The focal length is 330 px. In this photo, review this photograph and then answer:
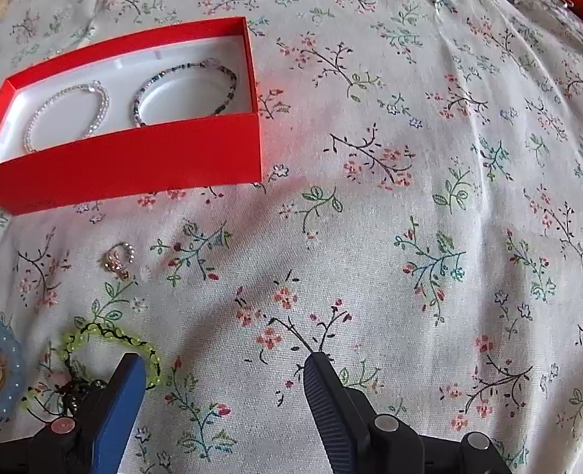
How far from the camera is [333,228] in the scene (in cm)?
17.2

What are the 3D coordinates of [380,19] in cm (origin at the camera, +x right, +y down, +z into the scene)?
(9.0, -19.8, 24.9)

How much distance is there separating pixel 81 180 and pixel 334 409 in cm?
16.9

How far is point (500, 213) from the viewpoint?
0.186 m

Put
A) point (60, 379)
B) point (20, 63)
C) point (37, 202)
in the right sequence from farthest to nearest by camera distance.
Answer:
point (20, 63), point (37, 202), point (60, 379)

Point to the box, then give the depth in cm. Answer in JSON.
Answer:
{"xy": [128, 164], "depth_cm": 15.4}

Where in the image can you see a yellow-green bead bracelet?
(108, 332)

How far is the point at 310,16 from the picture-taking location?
0.247 metres

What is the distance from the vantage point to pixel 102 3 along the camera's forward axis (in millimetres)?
251

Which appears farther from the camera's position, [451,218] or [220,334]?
[451,218]

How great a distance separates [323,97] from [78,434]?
226mm

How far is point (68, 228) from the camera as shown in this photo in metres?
0.168

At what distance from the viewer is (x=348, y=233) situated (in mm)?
171

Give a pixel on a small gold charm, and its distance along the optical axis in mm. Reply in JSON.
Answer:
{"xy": [118, 256], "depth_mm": 165}

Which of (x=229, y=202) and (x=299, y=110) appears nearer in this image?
(x=229, y=202)

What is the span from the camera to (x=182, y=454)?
0.417 feet

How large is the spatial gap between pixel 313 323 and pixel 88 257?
0.424ft

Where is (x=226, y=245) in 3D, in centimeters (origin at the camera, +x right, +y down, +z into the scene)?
(-3.3, 0.4, 16.8)

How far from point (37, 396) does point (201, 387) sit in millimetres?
99

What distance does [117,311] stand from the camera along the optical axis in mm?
154

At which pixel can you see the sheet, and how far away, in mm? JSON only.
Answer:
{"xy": [452, 234], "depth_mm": 176}
